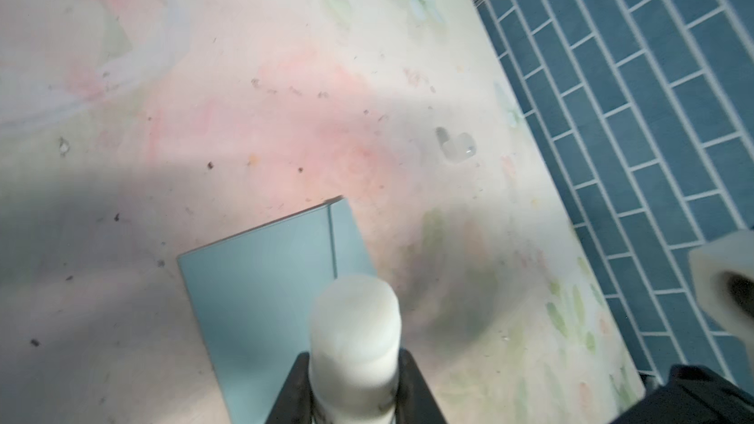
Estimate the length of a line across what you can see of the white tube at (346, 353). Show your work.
Physical size ≈ 2.1 cm
Edges: (310, 353), (397, 355)
Size in pixels = sqrt((397 - 310)^2 + (355 - 353)^2) = 87 px
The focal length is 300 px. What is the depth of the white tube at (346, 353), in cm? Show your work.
Distance = focal length * physical size / size in pixels = 300 * 2.1 / 87 = 7.2 cm
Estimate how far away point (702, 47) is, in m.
0.43
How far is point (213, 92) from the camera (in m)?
0.19
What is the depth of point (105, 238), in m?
0.13
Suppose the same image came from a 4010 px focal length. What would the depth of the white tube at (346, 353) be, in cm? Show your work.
Distance = focal length * physical size / size in pixels = 4010 * 2.1 / 87 = 96.8 cm
